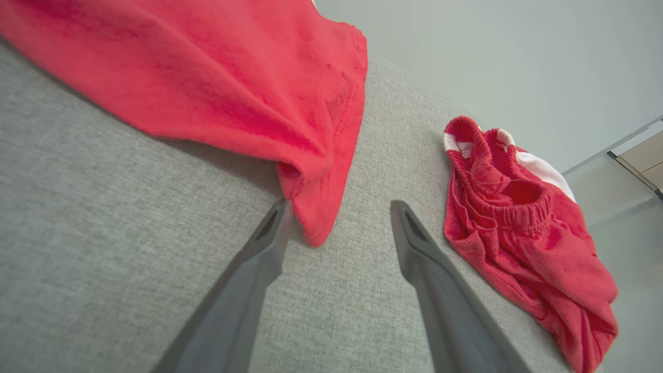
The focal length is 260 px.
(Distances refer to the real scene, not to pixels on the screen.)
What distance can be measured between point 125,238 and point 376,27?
614mm

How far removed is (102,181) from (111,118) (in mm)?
33

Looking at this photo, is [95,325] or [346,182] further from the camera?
[346,182]

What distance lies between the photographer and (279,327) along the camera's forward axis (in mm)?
104

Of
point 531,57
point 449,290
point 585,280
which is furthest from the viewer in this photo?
point 531,57

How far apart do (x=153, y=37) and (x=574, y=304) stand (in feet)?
0.932

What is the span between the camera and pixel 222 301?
0.062 metres

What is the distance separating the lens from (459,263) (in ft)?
0.546

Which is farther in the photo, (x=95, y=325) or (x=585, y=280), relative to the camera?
(x=585, y=280)

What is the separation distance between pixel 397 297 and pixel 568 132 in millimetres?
815

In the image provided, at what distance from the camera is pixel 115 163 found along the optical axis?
106mm

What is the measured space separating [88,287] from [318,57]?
18.1cm

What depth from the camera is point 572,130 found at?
0.649 m

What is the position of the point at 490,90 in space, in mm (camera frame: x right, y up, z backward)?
(387, 229, -612)

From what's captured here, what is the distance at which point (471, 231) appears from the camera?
0.161 metres

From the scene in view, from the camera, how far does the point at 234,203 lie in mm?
121

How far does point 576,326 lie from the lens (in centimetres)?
15.5

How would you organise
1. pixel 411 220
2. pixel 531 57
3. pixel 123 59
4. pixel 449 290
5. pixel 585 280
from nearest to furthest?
pixel 449 290 → pixel 411 220 → pixel 123 59 → pixel 585 280 → pixel 531 57

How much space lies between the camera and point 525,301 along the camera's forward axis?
0.539 ft

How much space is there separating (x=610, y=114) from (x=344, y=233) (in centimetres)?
84.9

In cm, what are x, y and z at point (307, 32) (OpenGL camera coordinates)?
(-2.0, 12.8, -21.4)

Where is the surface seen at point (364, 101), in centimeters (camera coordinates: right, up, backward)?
(2.6, 6.5, -19.8)
